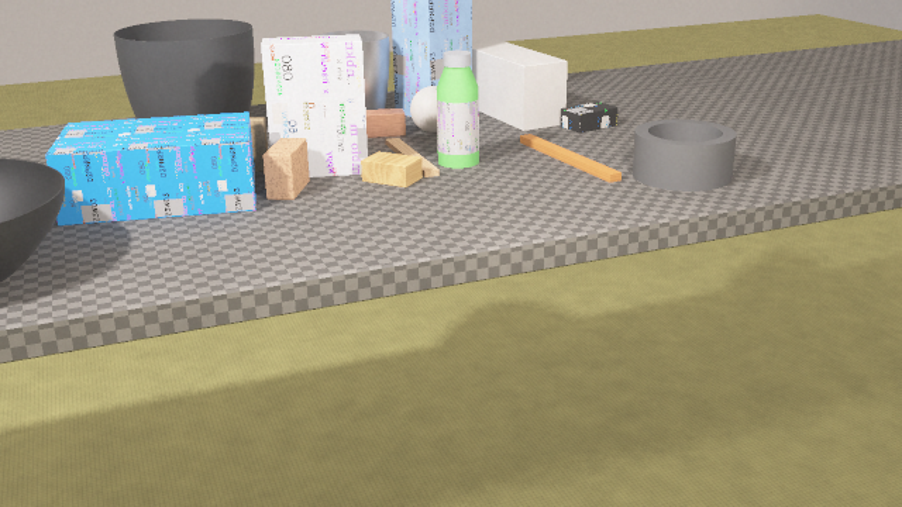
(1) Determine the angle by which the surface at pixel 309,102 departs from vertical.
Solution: 0 degrees
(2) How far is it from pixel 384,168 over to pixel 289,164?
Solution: 4.0 inches
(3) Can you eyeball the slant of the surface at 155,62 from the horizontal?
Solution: 88 degrees
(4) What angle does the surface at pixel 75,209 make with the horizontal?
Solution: 90 degrees
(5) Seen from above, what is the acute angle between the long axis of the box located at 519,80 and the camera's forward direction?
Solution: 27 degrees
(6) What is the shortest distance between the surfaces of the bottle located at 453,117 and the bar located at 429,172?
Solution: 0.6 inches
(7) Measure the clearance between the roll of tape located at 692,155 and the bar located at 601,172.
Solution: 0.6 inches
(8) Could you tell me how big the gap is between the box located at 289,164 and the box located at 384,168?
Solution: 2.2 inches
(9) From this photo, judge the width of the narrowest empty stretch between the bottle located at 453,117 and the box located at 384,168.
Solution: 1.8 inches
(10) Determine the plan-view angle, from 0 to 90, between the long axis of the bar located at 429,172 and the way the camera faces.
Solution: 21 degrees
